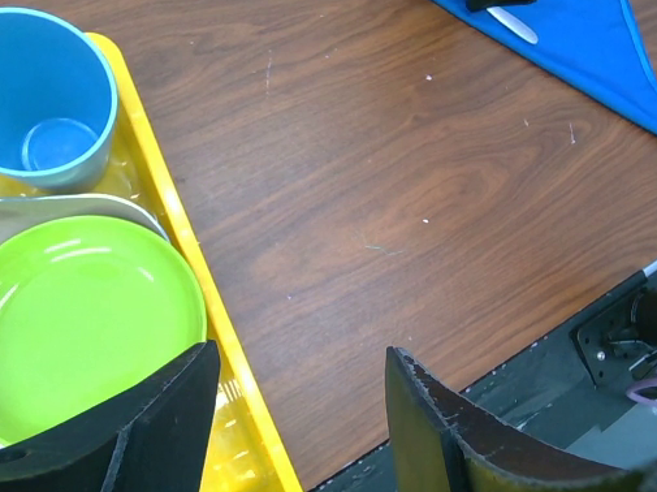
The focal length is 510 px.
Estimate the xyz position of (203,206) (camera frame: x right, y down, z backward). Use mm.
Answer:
(-102, -32, -416)

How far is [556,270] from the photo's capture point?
0.534 metres

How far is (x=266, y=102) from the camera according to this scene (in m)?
0.442

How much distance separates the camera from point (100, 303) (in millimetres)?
323

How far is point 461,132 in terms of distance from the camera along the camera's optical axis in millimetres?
508

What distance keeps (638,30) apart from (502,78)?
8.42 inches

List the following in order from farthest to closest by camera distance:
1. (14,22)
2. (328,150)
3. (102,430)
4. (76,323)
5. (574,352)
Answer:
(574,352), (328,150), (76,323), (14,22), (102,430)

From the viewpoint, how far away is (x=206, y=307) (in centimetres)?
34.6

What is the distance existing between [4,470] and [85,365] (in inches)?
11.18

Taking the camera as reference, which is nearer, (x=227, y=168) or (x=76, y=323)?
(x=76, y=323)

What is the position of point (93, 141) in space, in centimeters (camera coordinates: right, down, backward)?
(-17.9, -7.9, -38.7)

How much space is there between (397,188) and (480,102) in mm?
135

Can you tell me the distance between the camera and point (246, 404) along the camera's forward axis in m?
0.354

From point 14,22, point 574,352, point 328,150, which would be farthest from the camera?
point 574,352

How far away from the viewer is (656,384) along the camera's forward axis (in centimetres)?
53.0

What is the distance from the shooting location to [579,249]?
1.796 feet

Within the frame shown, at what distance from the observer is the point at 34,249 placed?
31.7cm

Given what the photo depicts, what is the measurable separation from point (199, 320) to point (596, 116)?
49.7cm

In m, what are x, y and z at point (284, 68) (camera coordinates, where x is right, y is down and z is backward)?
(-0.039, -0.155, -0.451)

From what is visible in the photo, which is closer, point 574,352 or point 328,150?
point 328,150

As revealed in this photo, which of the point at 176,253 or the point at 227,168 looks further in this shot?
the point at 227,168

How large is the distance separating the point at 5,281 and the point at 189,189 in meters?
0.151

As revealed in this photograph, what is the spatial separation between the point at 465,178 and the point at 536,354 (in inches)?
7.62
